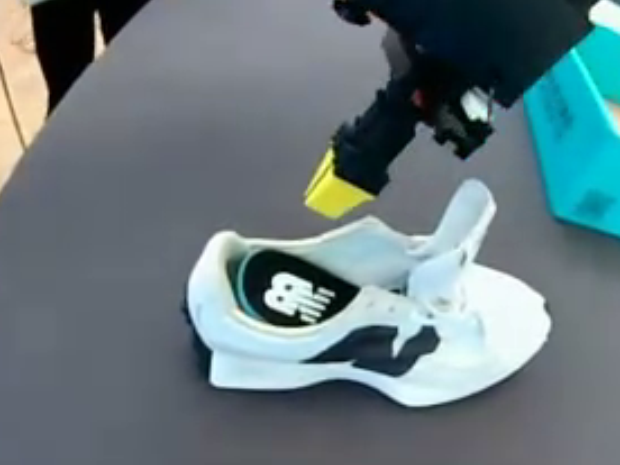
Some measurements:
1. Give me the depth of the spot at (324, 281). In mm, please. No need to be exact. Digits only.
340
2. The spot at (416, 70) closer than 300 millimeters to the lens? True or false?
true
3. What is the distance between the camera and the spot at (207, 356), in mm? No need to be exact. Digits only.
369
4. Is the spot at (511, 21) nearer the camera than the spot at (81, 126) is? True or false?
true
